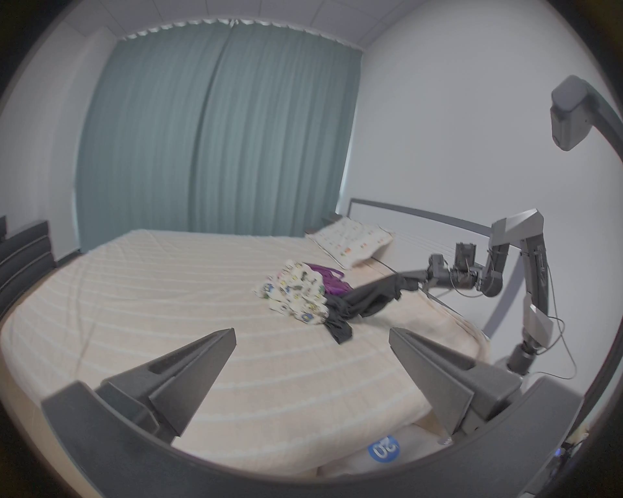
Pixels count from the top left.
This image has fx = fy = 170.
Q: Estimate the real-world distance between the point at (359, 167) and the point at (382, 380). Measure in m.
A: 1.697 meters
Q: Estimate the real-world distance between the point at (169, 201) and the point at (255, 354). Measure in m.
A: 1.773 meters
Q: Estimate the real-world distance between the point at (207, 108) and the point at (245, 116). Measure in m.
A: 0.408 meters
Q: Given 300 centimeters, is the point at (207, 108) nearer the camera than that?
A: yes
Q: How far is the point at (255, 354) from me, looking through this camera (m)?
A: 0.392 meters
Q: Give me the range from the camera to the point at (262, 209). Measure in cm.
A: 172.1 centimeters
